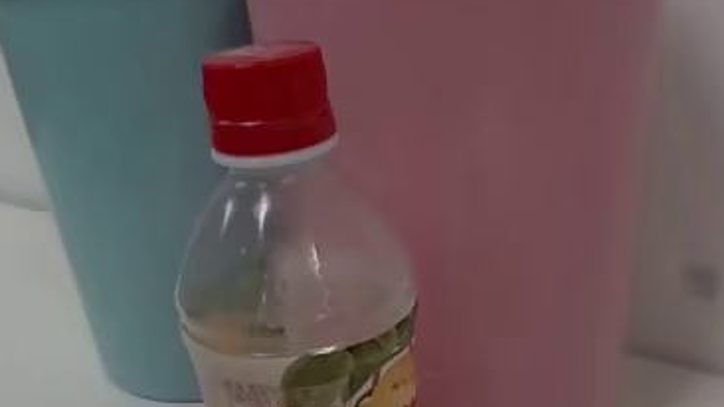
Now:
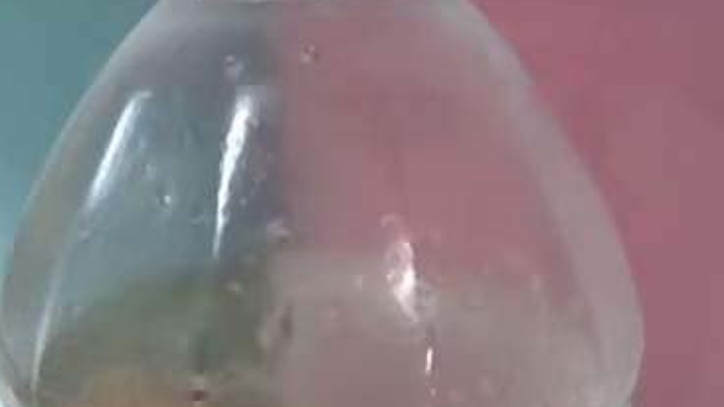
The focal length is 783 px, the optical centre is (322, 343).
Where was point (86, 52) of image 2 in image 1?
[119, 41]
